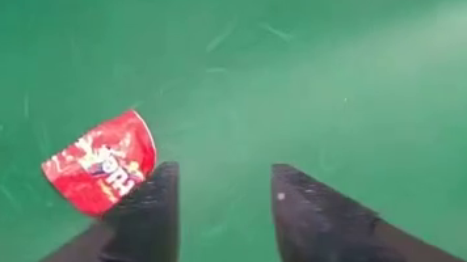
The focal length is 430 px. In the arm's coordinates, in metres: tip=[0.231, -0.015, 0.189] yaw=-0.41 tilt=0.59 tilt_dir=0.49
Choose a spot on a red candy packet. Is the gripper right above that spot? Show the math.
Red candy packet: at (104, 164)
Going straight down, the gripper lands at: (94, 163)
Gap right in the picture ~ 0.007 m
Gap up in the picture ~ 0.000 m
Picture right, in the arm's axes = (cos(yaw), sin(yaw)) = (cos(-0.41), sin(-0.41)) = (0.917, -0.399)
Picture up, in the arm's axes = (-sin(yaw), cos(yaw)) = (0.399, 0.917)
Move = gap right * picture right + gap up * picture up = 0.007 * (0.917, -0.399) + 0.000 * (0.399, 0.917) = (0.006, -0.003) m
Goal = tip + move = (0.231, -0.015) + (0.006, -0.003) = (0.237, -0.018) m
Length of the move = sqrt(0.006**2 + (-0.003)**2) = 0.007 m
Lined up (within 0.02 m)? 0.007 < 0.02, so yes
